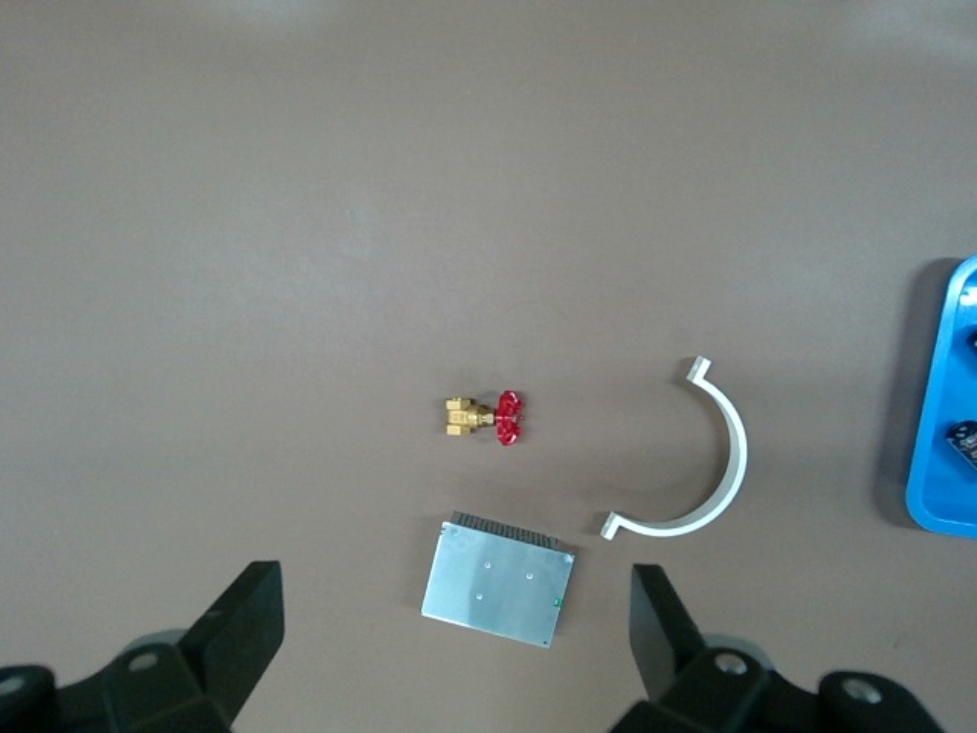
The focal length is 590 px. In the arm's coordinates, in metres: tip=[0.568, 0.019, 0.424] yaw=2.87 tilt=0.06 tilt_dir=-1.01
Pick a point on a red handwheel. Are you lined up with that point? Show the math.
Red handwheel: pixel (510, 417)
Where the gripper would land: (503, 420)
Offset right in the image ≈ 0.006 m
Offset up in the image ≈ 0.003 m
Image right, in the arm's axes = (cos(yaw), sin(yaw)) = (cos(2.87), sin(2.87)) = (-0.963, 0.268)
Image up, in the arm's axes = (-sin(yaw), cos(yaw)) = (-0.268, -0.963)
Move = offset right · image right + offset up · image up = 0.006 · (-0.963, 0.268) + 0.003 · (-0.268, -0.963) = (-0.007, -0.001) m
New position = tip + move = (0.568, 0.019) + (-0.007, -0.001) = (0.561, 0.018) m
Length of the move = √((-0.007)² + (-0.001)²) = 0.007 m
Lined up (within 0.02 m)? 0.007 < 0.02, so yes
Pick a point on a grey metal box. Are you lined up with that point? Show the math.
Grey metal box: pixel (498, 581)
Where the gripper would land: (503, 420)
Offset right in the image ≈ -0.009 m
Offset up in the image ≈ -0.155 m
Image right, in the arm's axes = (cos(yaw), sin(yaw)) = (cos(2.87), sin(2.87)) = (-0.963, 0.268)
Image up, in the arm's axes = (-sin(yaw), cos(yaw)) = (-0.268, -0.963)
Move = offset right · image right + offset up · image up = -0.009 · (-0.963, 0.268) + (-0.155) · (-0.268, -0.963) = (0.050, 0.147) m
New position = tip + move = (0.568, 0.019) + (0.050, 0.147) = (0.618, 0.166) m
Length of the move = √(0.050² + 0.147²) = 0.155 m
Lined up (within 0.02 m)? 0.155 ≥ 0.02, so no
